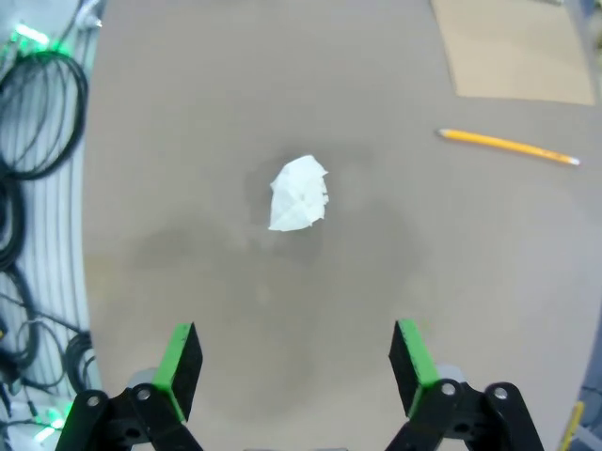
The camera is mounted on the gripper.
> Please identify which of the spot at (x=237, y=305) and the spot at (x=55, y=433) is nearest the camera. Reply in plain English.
In the comparison between the spot at (x=237, y=305) and the spot at (x=55, y=433), the closer to the camera is the spot at (x=237, y=305).
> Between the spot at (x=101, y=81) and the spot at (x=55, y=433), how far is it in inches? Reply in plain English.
The direct distance between the spot at (x=55, y=433) and the spot at (x=101, y=81) works out to 22.6 inches.
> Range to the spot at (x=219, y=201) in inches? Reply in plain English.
The spot at (x=219, y=201) lies at roughly 11.5 inches from the camera.
